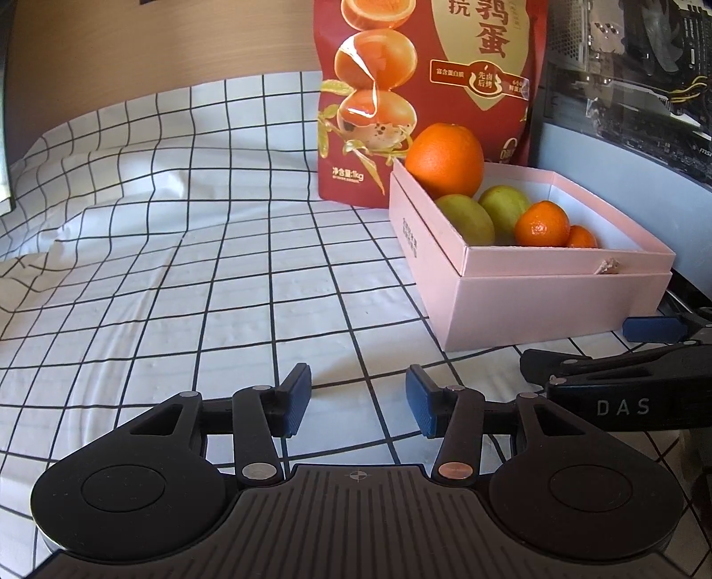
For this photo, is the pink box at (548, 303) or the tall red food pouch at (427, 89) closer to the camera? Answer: The pink box.
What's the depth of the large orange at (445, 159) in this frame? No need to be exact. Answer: 237 mm.
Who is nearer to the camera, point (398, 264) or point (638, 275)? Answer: Point (638, 275).
